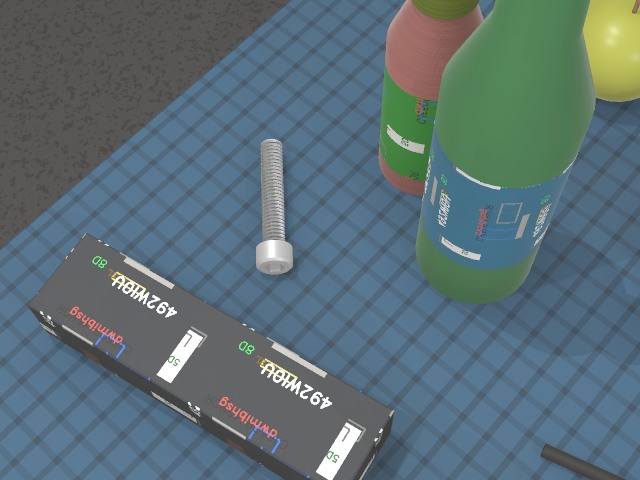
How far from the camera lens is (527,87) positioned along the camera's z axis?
33.9 cm

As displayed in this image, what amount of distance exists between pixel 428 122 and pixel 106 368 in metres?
0.195

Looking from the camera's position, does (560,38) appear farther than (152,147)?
No

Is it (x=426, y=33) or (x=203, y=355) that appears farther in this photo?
(x=203, y=355)

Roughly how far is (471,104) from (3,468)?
0.897ft

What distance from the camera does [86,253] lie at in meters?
0.460

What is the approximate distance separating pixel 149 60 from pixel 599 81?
0.947 meters

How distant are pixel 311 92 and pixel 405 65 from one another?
12.8 cm

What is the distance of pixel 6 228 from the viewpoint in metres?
1.235

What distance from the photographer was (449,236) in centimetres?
43.4

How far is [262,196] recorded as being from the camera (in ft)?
1.647

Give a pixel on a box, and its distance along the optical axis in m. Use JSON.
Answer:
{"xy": [211, 367], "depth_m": 0.433}

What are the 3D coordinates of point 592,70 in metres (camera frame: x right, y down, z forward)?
(0.143, -0.089, 0.505)

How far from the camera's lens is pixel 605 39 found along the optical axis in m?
0.496

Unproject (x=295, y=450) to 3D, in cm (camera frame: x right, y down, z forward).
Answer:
(-1.1, 9.1, 41.5)

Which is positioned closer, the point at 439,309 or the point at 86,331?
the point at 86,331

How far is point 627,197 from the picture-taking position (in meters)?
0.509

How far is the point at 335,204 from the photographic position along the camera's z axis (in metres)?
0.511
